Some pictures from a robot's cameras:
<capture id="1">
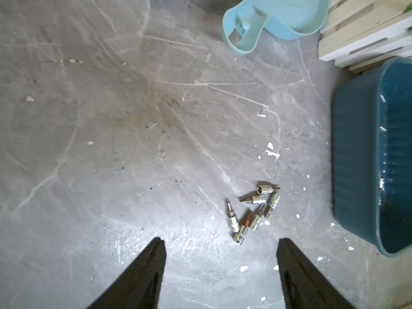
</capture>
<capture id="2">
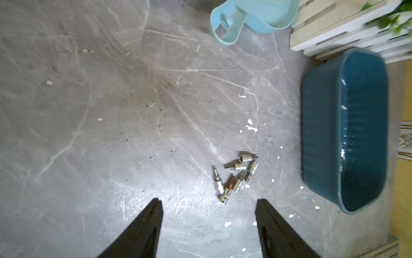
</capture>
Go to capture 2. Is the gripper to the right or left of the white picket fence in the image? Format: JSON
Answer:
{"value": "left"}
